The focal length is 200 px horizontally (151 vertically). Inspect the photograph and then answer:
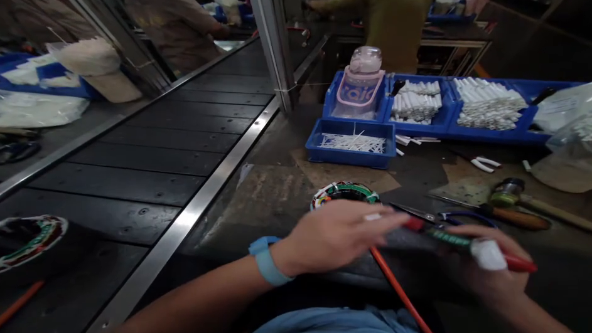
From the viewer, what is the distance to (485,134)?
0.433m

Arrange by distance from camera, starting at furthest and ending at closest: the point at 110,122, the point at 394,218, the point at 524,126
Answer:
the point at 110,122 → the point at 524,126 → the point at 394,218

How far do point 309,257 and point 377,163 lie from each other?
0.311 meters

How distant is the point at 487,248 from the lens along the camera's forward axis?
15.5cm

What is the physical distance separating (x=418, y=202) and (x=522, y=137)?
0.354 m

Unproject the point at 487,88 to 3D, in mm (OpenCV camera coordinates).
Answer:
(443, -240, 421)

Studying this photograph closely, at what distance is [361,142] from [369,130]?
0.042 metres

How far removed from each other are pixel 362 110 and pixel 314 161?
239 millimetres

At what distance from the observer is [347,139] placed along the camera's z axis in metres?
0.512

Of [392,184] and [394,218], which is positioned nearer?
[394,218]

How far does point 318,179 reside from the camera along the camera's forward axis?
442mm

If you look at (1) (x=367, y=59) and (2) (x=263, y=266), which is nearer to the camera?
(2) (x=263, y=266)

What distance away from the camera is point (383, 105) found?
48.6 cm

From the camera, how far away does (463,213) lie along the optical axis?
1.088 feet

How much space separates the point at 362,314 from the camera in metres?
0.307

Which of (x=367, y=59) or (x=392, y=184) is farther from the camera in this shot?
(x=367, y=59)

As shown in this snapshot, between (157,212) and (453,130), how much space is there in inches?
28.13

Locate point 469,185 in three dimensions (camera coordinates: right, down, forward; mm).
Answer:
(374, 53, 375)

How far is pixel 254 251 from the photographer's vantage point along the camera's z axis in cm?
22.7

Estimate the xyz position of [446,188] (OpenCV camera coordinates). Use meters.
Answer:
(0.322, 0.061, 0.378)

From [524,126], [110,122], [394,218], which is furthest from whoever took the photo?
[110,122]

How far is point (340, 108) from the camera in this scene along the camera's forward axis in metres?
0.589

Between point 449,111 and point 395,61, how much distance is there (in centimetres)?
98.3
